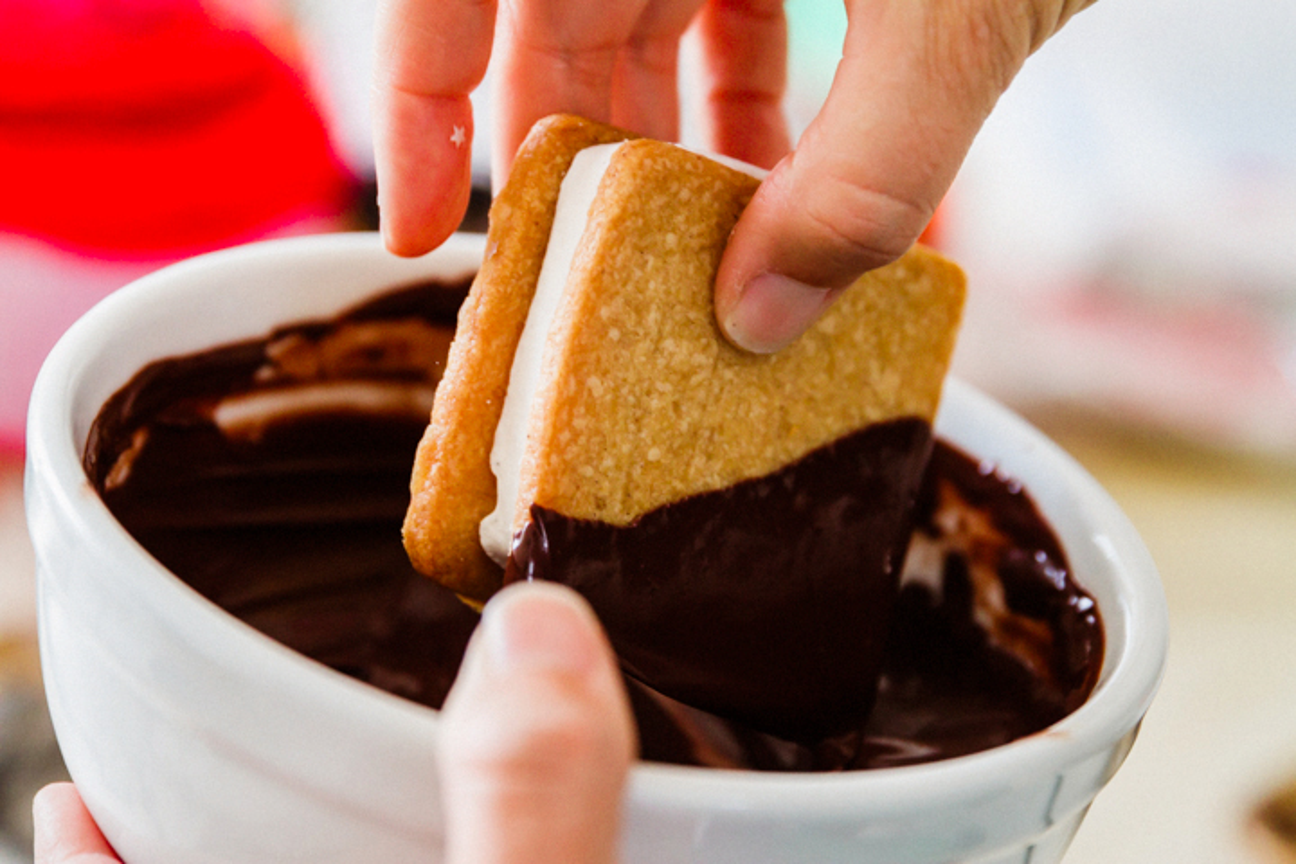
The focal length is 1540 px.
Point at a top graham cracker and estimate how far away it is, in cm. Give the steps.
Position in the image: (681, 368)
Endpoints: (544, 382), (962, 306)
Size in pixels = √((962 - 544)² + (382 - 306)²) = 425 px
Physical size ≈ 5.2 cm
Depth = focal length × physical size / size in pixels = 1540 × 5.2 / 425 = 18.8 cm
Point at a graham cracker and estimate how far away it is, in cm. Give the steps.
Position in the image: (488, 364)
Endpoints: (434, 576), (557, 116)
Size in pixels = √((557 - 434)² + (576 - 116)²) = 476 px
Physical size ≈ 5.9 cm
Depth = focal length × physical size / size in pixels = 1540 × 5.9 / 476 = 19.1 cm
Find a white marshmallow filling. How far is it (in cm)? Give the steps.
Position in the image: (539, 337)
Endpoints: (485, 549), (607, 146)
Size in pixels = √((607 - 485)² + (549 - 146)²) = 421 px
Physical size ≈ 5.2 cm
Depth = focal length × physical size / size in pixels = 1540 × 5.2 / 421 = 19.0 cm
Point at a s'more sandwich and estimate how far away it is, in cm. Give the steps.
Position in the image: (681, 436)
Endpoints: (508, 182), (870, 701)
Size in pixels = √((870 - 508)² + (701 - 182)²) = 633 px
Physical size ≈ 7.9 cm
Depth = focal length × physical size / size in pixels = 1540 × 7.9 / 633 = 19.2 cm
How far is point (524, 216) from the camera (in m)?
0.192
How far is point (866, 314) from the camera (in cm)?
21.4
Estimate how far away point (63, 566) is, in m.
0.162
